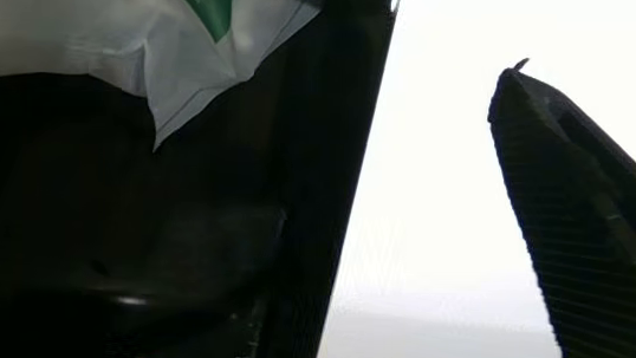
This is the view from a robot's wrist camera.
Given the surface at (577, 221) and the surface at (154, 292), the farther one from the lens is the surface at (154, 292).
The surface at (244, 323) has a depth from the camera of 0.241 m.
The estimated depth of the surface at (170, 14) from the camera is 0.178 m.
